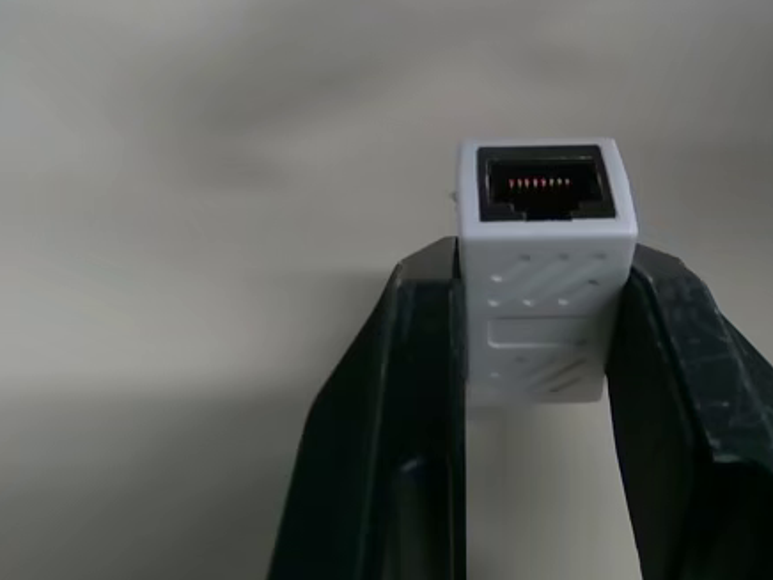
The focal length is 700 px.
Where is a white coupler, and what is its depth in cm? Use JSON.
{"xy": [541, 263], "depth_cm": 8.2}
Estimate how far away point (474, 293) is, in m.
0.085
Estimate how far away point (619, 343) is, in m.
0.086
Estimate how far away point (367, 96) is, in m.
0.153
